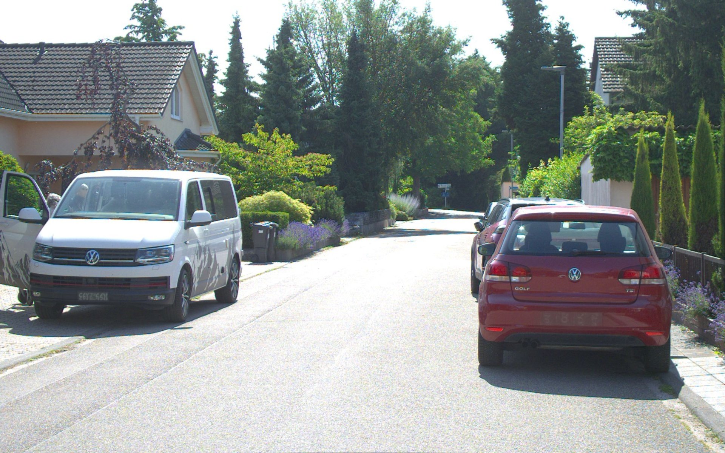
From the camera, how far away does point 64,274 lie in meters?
15.6

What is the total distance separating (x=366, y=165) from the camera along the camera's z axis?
57953mm

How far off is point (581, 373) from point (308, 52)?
45.9m

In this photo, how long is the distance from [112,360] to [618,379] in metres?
4.92

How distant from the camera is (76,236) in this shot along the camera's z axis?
15.8 meters

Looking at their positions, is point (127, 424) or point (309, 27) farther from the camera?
point (309, 27)

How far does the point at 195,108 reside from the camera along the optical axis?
4405 centimetres

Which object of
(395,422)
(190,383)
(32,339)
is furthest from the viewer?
(32,339)

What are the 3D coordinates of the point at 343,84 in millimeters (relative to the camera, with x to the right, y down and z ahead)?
(-822, -6649, 63042)

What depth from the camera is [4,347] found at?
13.8 meters

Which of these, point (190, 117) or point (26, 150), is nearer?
point (26, 150)

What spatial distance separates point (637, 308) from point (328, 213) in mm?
30679

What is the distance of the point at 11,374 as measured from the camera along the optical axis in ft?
39.2

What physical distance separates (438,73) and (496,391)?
166 feet

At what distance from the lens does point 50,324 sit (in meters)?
15.9

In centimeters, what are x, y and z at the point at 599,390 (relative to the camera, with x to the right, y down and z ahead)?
(199, 140, 1078)

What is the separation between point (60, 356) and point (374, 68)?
45.4 metres

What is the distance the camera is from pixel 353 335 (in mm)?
14509

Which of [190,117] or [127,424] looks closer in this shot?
[127,424]

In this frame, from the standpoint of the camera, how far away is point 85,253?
1572 centimetres

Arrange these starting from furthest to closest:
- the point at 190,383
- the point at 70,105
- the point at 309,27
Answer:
the point at 309,27 → the point at 70,105 → the point at 190,383

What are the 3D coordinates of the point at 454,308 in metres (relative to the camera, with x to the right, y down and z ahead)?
(1.31, 1.18, 17.86)

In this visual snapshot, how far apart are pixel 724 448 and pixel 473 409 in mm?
1893
